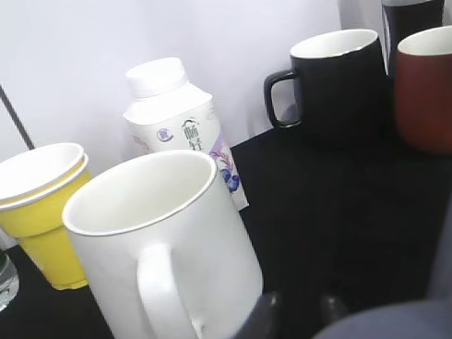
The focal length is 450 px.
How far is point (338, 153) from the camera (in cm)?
40.6
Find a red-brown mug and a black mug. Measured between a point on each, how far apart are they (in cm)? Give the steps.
Red-brown mug: at (451, 83), depth ≈ 33.5 cm
Black mug: at (340, 78), depth ≈ 38.5 cm
Difference across the image ≈ 7.8 cm
Depth difference = 38.5 − 33.5 = 5.0 cm
Distance = √(difference across the image² + depth difference²) = √(7.8² + 5.0²) = 9.3 cm
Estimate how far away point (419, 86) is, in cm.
34.9
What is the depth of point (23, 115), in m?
0.36
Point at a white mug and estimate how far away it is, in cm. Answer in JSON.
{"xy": [161, 250], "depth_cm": 20.1}
